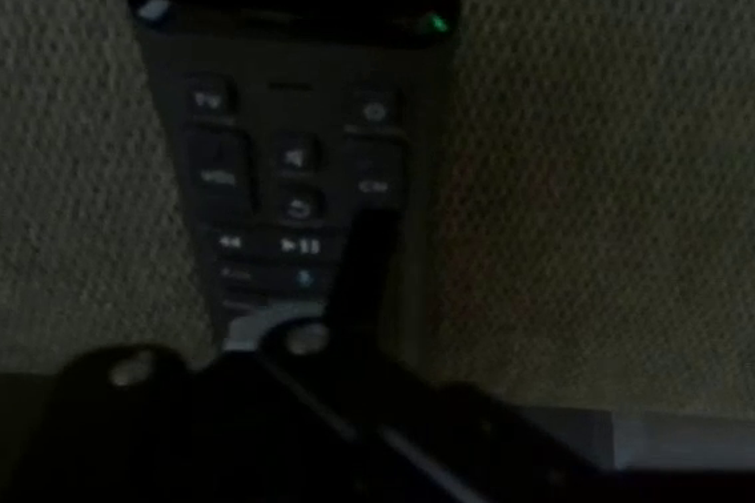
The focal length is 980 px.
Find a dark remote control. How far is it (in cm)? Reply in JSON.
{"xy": [293, 24], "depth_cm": 15.0}
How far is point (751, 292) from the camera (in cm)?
23.6
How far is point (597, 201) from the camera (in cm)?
22.0
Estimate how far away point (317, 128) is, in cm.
16.2
